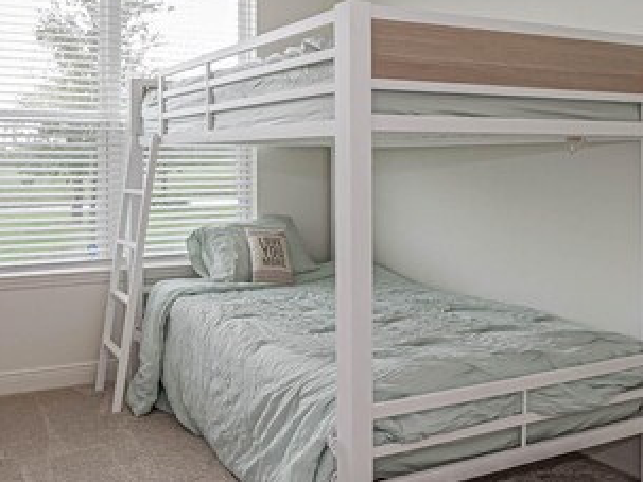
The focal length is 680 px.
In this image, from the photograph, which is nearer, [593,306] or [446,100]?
[446,100]

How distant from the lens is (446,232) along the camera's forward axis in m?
3.59

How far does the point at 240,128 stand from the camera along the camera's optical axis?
2.32 metres

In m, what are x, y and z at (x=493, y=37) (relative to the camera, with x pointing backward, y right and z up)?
(-2.02, 0.48, 0.59)

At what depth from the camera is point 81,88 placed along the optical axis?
324 cm

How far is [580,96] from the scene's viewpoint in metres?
2.27

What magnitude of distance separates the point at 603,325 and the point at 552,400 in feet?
2.26

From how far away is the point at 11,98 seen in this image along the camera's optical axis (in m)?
3.04

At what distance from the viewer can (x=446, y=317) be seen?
9.68ft

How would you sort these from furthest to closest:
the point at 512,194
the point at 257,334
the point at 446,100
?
1. the point at 512,194
2. the point at 257,334
3. the point at 446,100

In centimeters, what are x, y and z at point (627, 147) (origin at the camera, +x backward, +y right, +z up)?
(-278, 110, 37)

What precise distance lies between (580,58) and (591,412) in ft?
3.66

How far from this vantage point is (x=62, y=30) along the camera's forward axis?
3131 mm

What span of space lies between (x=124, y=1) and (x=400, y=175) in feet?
5.75

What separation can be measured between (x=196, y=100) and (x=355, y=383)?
1.34m

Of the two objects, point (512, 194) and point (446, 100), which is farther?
point (512, 194)

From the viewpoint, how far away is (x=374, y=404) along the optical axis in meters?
1.96

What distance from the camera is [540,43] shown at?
7.01 ft

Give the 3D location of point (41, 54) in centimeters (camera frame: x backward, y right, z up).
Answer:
(-310, -138, 92)

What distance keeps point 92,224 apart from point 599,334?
7.41 feet

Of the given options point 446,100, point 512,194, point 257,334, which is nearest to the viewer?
point 446,100

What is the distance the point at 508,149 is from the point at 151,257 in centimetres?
181

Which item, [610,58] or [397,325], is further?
[397,325]
